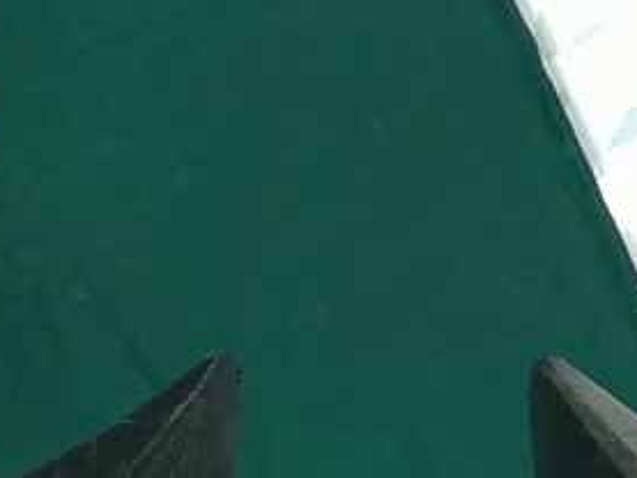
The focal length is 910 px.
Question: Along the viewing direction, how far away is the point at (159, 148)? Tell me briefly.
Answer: From where the picture was taken, the point at (159, 148) is about 12.7in away.

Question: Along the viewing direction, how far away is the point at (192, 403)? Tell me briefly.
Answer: From where the picture was taken, the point at (192, 403) is about 4.7in away.

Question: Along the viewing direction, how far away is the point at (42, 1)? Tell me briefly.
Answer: From where the picture was taken, the point at (42, 1) is about 12.3in away.

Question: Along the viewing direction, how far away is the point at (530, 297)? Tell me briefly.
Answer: From where the picture was taken, the point at (530, 297) is about 12.5in away.

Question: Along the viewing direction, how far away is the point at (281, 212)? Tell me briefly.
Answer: From where the picture was taken, the point at (281, 212) is about 12.7in away.

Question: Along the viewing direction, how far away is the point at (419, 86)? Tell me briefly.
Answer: From where the picture was taken, the point at (419, 86) is about 11.9in away.

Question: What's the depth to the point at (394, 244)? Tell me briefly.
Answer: The distance from the camera to the point at (394, 244) is 12.6in.

